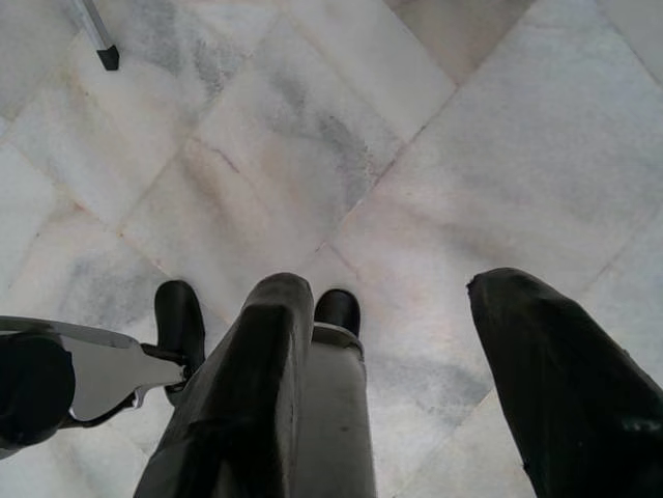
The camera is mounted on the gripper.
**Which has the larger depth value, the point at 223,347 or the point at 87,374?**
the point at 87,374

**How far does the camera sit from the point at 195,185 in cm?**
66.0 centimeters

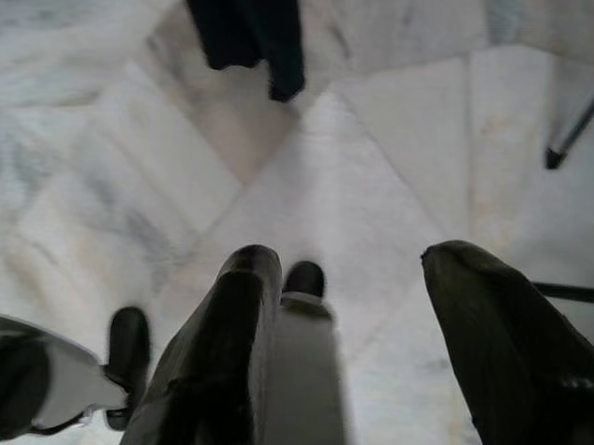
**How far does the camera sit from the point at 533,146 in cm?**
64.5 centimeters

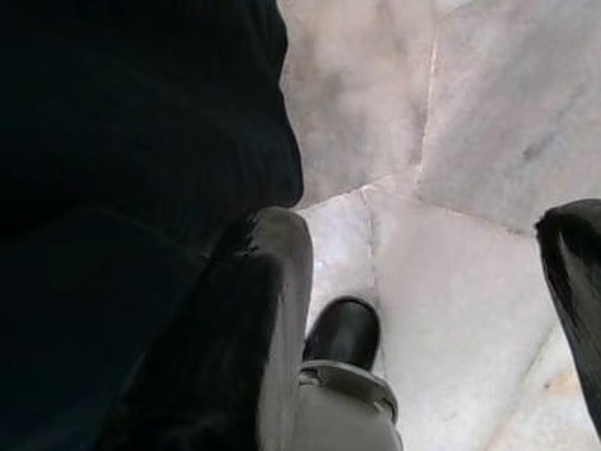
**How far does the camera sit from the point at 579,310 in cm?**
9.0 centimeters

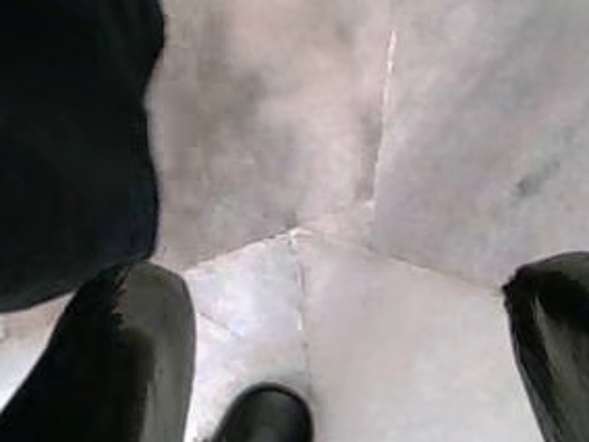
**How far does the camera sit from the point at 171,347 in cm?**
8.1 centimeters

